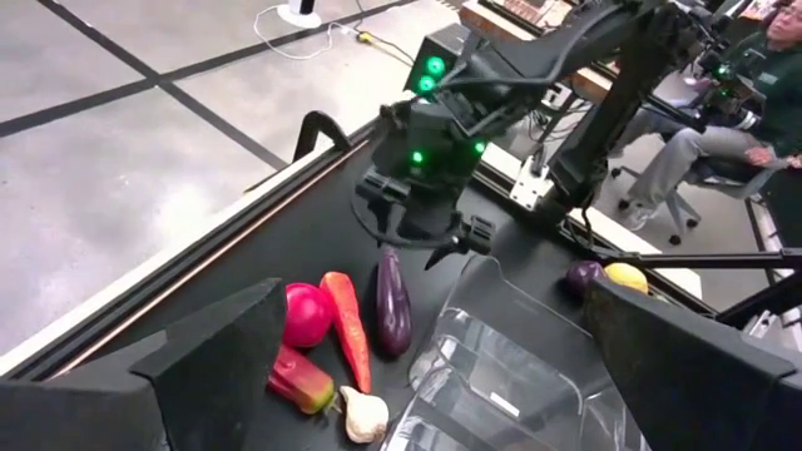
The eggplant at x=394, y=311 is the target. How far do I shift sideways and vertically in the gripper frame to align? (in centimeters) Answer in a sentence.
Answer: To line the gripper up with the eggplant at x=394, y=311 in its own frame, it should move 2.3 cm left and 20.9 cm down.
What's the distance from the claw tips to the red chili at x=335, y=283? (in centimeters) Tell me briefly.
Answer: 39.2 cm, roughly.
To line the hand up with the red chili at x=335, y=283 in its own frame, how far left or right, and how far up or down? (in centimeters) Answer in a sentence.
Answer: The gripper should go 9.4 cm left and 17.3 cm down.
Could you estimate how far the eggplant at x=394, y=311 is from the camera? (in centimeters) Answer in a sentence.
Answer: It's roughly 49.8 cm from the lens.
